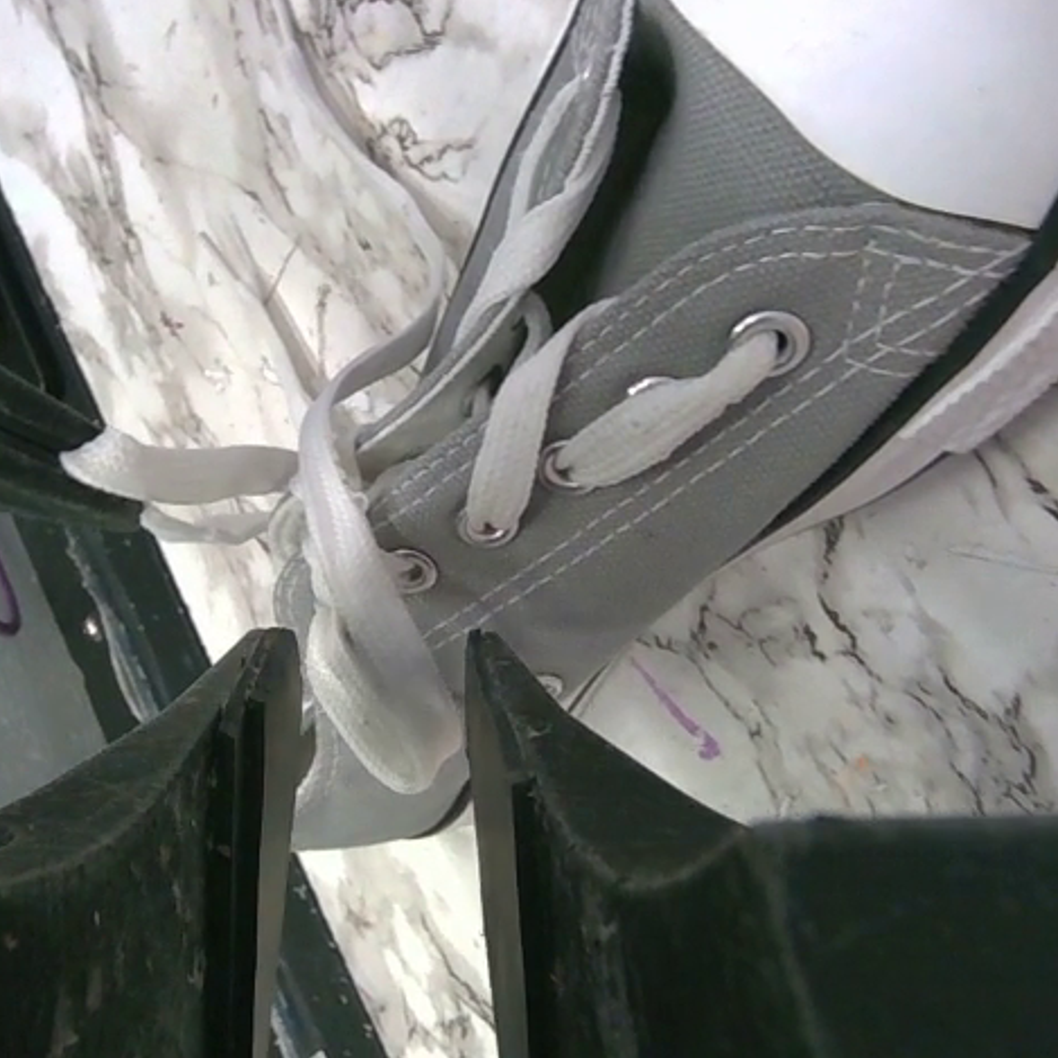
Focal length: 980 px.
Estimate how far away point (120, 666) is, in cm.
42.5
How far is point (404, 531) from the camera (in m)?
0.153
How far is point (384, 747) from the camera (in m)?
0.161
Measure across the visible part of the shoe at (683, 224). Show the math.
Physical size ≈ 8.3 cm
Edges: (558, 48), (877, 497)
Size in the image = √((877 − 558)² + (497 − 48)²) = 551 px
